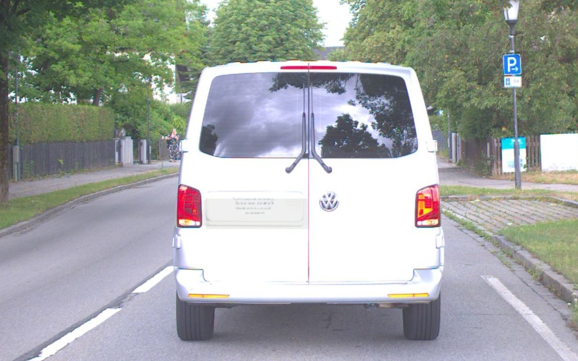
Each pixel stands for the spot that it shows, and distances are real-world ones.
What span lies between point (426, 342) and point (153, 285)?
5.55 m

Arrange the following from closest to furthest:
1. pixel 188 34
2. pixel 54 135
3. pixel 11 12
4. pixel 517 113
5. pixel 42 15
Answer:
pixel 42 15 < pixel 11 12 < pixel 517 113 < pixel 54 135 < pixel 188 34

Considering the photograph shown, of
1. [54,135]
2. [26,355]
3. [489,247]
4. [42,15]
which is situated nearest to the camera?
[26,355]

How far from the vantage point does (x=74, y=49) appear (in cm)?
6266

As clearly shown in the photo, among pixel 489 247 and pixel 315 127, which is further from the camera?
pixel 489 247

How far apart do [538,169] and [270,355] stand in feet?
101

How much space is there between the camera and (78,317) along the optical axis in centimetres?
1312

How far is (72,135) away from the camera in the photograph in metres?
52.5

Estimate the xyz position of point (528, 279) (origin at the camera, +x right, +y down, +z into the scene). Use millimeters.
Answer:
(2437, 999, 16291)

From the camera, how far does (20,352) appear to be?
11069mm

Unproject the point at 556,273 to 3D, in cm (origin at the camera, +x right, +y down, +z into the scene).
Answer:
(266, 92, 1595)

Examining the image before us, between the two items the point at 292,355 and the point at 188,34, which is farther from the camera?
the point at 188,34

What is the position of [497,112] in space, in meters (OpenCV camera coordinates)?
(5.71, -1.84, 43.90)

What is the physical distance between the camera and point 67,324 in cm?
1264

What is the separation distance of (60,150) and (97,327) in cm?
3927

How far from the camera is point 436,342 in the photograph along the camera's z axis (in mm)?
10777

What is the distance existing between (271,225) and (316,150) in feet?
1.87

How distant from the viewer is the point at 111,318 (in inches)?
509

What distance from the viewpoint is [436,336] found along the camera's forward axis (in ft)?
35.3

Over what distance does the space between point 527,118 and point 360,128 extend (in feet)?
99.9

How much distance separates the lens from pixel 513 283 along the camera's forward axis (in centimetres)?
1580

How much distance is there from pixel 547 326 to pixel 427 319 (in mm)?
2147

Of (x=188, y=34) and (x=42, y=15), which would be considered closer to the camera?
(x=42, y=15)
